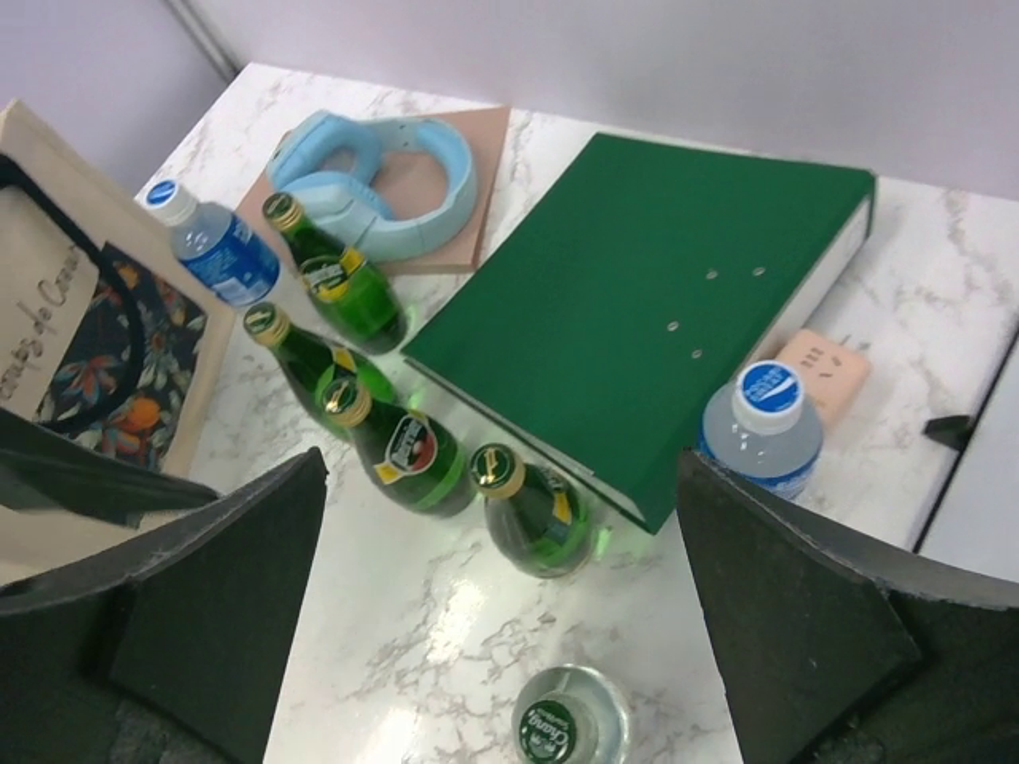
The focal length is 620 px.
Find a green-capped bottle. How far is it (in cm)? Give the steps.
Position in the image: (352, 295)
Opposite edges: (309, 294), (354, 249)
Apparent span = sqrt((354 - 309)**2 + (294 - 249)**2) = 64 px
Real span ~ 5.3 cm
Distance = focal length * real span / apparent span = 620 * 5.3 / 64 = 51.3 cm
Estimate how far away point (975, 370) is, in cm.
46.2
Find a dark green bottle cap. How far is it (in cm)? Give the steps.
Position in the image: (546, 731)
Opposite edges: (519, 731), (577, 731)
Apparent span = 577 - 519 = 58 px
Real span ~ 2.6 cm
Distance = focal length * real span / apparent span = 620 * 2.6 / 58 = 27.8 cm
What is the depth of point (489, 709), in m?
0.446
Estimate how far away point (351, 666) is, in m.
0.484
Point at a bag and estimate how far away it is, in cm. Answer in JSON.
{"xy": [115, 338], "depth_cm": 53.1}
